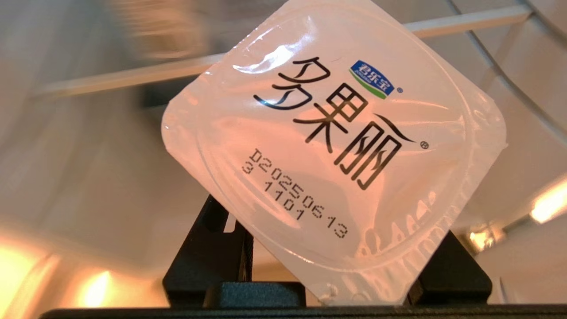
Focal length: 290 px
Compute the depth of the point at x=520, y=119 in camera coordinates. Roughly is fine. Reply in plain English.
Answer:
Roughly 179 mm from the viewpoint.
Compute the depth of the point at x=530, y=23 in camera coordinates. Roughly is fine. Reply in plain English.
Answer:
Roughly 157 mm from the viewpoint.
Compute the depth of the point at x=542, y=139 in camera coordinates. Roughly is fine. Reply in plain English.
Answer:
Roughly 168 mm from the viewpoint.
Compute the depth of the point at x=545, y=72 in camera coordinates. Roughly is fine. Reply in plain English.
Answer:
Roughly 154 mm from the viewpoint.
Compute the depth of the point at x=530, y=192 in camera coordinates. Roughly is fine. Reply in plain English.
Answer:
Roughly 190 mm from the viewpoint.
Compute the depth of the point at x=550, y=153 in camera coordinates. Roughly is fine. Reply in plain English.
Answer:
Roughly 166 mm from the viewpoint.
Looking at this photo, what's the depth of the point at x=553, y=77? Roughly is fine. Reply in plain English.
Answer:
151 mm.
